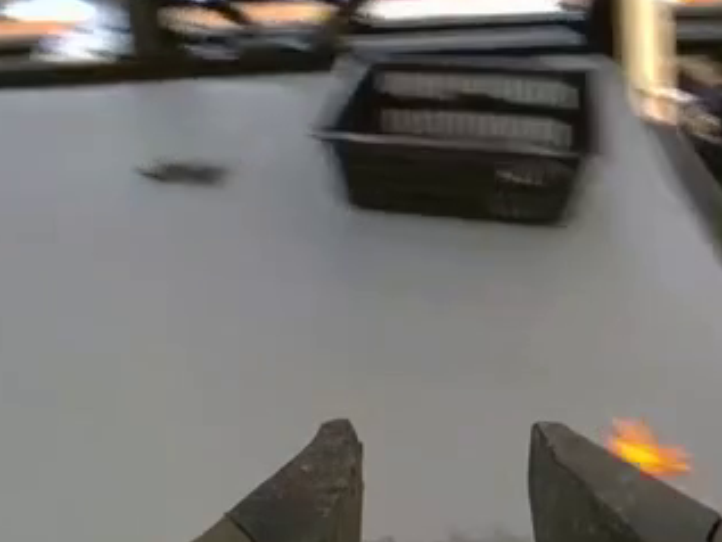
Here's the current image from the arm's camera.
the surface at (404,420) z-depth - 31 cm
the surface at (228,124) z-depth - 54 cm
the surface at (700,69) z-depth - 62 cm
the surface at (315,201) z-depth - 45 cm
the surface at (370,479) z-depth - 29 cm
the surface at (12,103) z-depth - 58 cm
